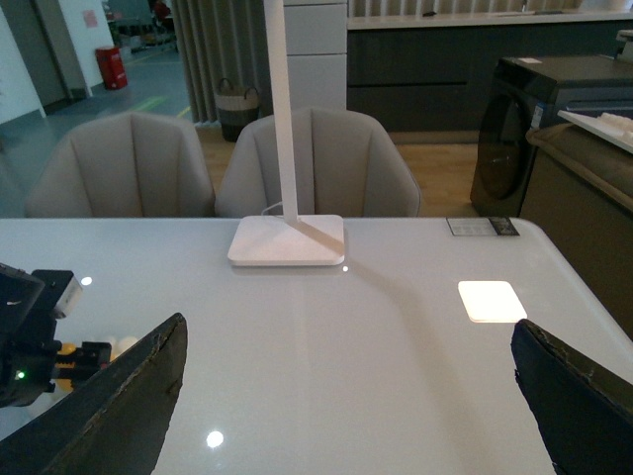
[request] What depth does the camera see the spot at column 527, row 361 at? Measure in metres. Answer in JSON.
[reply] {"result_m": 0.093}
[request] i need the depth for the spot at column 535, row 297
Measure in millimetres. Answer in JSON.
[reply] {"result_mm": 662}
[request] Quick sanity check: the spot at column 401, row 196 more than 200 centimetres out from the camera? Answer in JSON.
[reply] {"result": false}
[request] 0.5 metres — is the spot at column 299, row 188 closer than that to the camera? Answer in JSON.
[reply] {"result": false}
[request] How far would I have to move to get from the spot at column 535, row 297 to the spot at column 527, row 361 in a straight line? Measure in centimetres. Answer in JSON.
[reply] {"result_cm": 65.6}
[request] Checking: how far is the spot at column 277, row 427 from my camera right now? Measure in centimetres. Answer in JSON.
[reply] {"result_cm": 46.9}
